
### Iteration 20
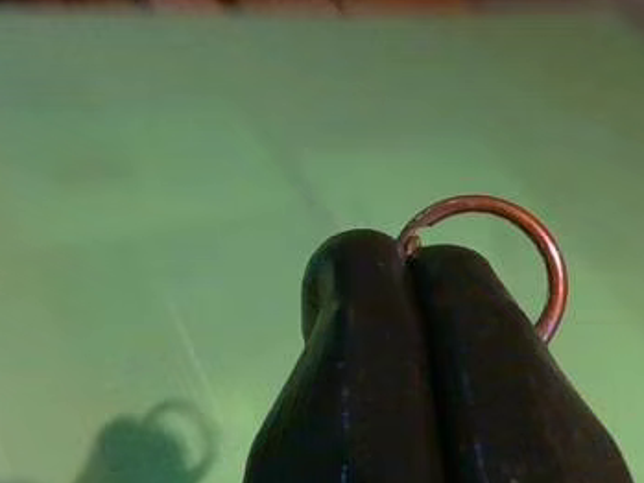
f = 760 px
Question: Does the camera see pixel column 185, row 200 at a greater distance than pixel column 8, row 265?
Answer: yes

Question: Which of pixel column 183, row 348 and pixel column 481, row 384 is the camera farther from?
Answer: pixel column 183, row 348

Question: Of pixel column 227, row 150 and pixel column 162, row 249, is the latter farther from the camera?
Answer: no


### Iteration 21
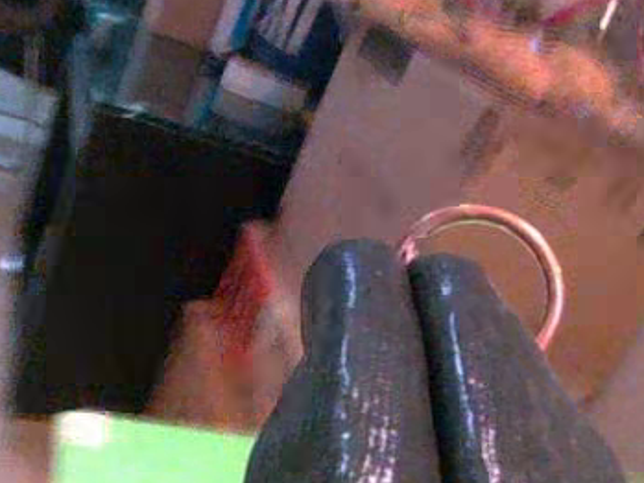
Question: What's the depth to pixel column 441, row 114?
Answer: approx. 696 millimeters

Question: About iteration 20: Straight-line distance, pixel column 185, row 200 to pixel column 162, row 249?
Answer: approx. 29 millimeters

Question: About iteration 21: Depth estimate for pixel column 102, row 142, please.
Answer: approx. 893 millimeters

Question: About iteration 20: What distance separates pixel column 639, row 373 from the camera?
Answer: approx. 334 millimeters

